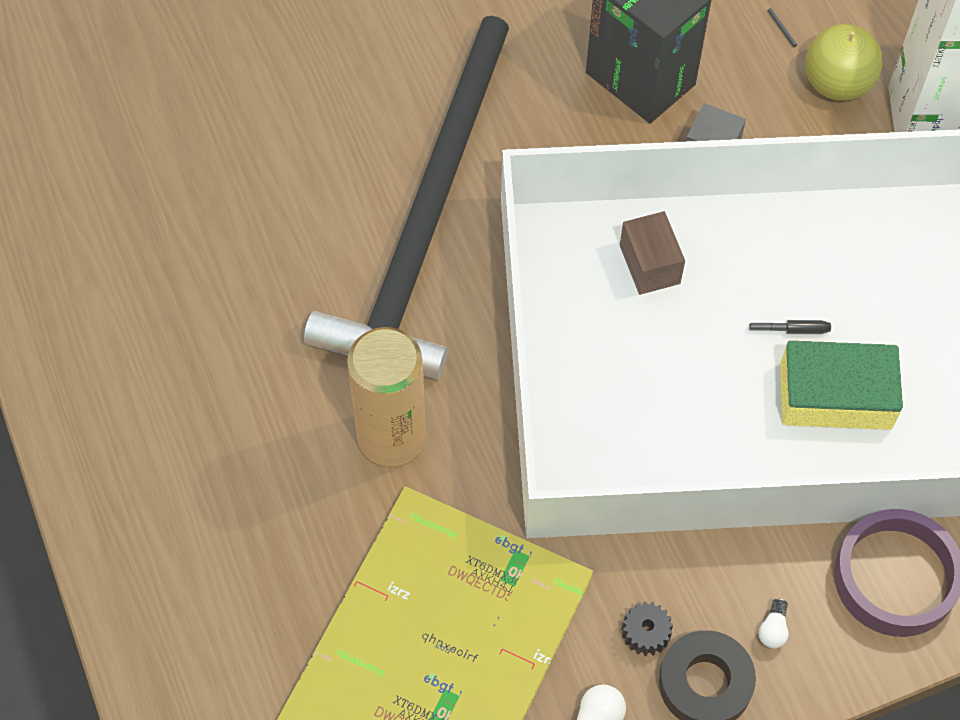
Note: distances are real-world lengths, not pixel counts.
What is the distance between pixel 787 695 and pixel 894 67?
57.5 cm

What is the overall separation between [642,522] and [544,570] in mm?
81

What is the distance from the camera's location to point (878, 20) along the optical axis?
157.7 cm

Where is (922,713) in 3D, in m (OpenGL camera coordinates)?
(0.472, -0.377, -1.915)

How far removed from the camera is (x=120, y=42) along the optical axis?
1561 mm

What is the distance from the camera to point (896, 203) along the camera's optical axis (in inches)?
58.50

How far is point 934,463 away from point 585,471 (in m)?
0.268

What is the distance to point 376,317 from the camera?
4.621 ft

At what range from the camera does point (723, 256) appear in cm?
146.1

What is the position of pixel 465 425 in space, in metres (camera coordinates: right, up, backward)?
(-0.011, -0.051, -1.392)

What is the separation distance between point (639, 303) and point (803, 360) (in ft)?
0.473

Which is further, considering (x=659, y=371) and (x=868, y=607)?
(x=659, y=371)

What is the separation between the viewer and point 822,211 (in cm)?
148.2

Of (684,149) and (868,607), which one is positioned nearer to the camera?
(868,607)

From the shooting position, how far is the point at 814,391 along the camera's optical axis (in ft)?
4.467

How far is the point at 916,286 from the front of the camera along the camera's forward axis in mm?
1449

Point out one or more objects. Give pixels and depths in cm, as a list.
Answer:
- gear (649,620): 130.5 cm

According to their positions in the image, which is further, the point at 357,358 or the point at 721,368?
the point at 721,368
